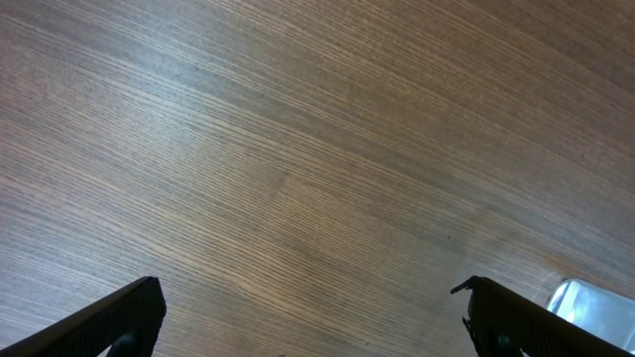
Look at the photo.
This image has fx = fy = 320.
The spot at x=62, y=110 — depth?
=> 0.22 m
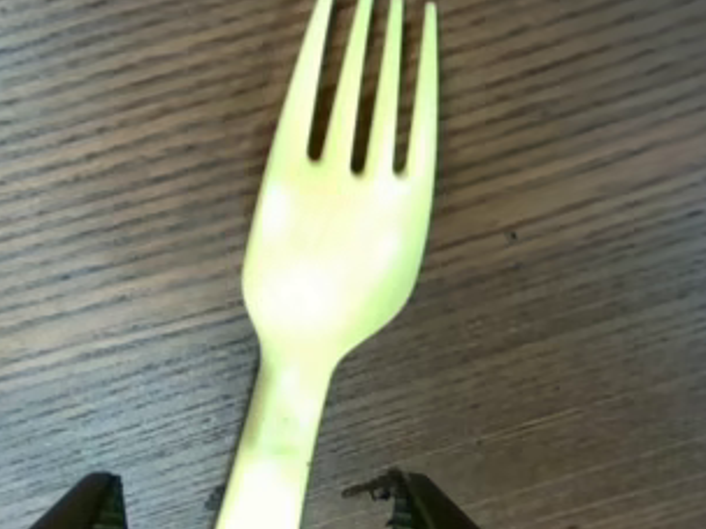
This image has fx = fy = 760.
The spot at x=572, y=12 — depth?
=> 0.11 m
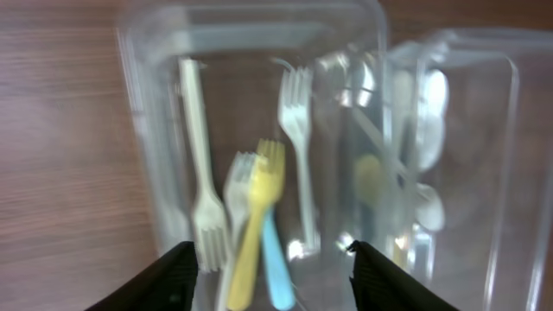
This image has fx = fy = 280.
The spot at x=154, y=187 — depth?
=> 0.23 m
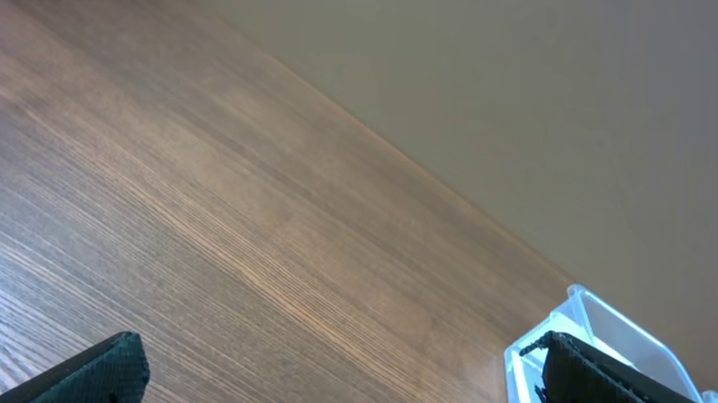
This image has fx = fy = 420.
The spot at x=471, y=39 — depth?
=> 0.54 m
